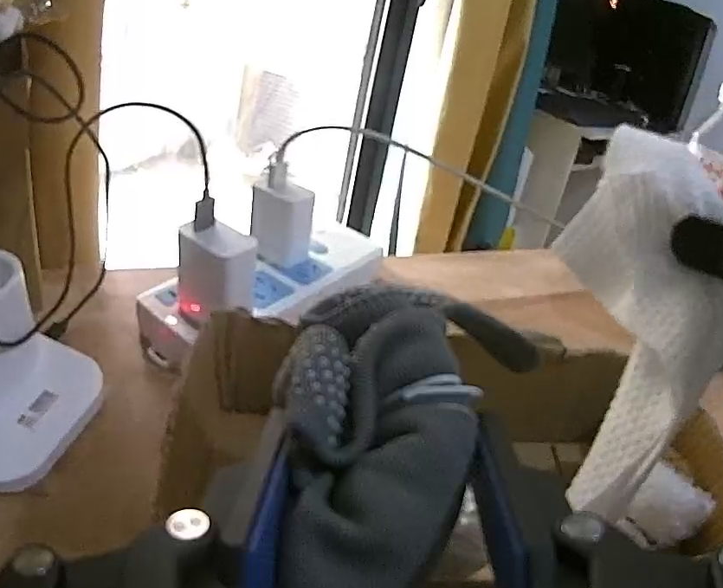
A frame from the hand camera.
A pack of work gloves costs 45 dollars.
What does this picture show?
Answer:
It shows a gripper holding a dark grey fabric item over a cardboard box on a table, with a power strip and a bright window behind.
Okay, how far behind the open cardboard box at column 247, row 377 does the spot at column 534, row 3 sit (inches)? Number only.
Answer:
24.9
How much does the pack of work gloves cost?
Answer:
45 dollars
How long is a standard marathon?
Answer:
A standard marathon is about 42.2 kilometres long.
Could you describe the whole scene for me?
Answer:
A gripper holds a dark grey glove with pale dots above an open cardboard box, while a white textured cloth hangs on the right. Behind the box, two white chargers with cables are plugged into a power strip. A bright window, yellow and teal curtains and a dark screen are in the background.
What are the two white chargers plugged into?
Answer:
A power strip
